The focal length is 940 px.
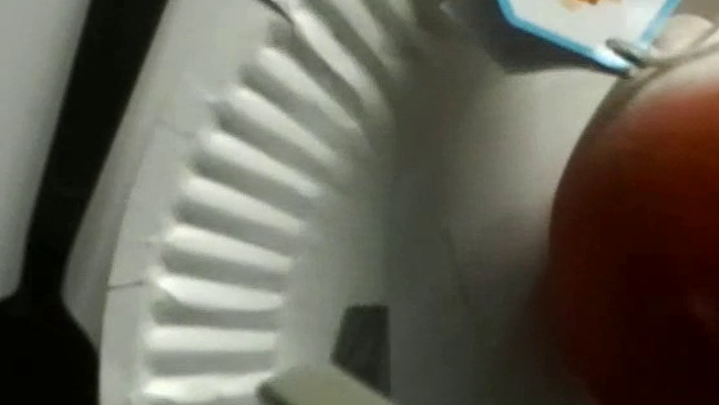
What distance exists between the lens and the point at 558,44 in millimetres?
150

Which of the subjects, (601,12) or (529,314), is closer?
(601,12)

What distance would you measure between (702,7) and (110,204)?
4.98 inches

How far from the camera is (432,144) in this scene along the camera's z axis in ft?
0.637

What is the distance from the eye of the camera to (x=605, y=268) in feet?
0.458

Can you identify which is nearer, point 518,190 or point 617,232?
point 617,232

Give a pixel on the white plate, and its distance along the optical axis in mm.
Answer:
(218, 253), 187 mm

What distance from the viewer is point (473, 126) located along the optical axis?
195 mm

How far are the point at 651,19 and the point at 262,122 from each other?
0.256 ft

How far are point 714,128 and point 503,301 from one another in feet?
0.251

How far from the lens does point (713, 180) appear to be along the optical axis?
12.7 centimetres

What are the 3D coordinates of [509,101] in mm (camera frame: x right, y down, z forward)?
(32, -21, 195)

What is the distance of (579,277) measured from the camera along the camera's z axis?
145mm

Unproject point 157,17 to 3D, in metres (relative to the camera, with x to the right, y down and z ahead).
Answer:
(-0.039, -0.036, 0.188)

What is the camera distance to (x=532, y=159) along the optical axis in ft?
0.643

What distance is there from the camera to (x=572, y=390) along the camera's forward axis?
7.72 inches

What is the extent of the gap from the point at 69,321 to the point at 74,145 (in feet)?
0.110
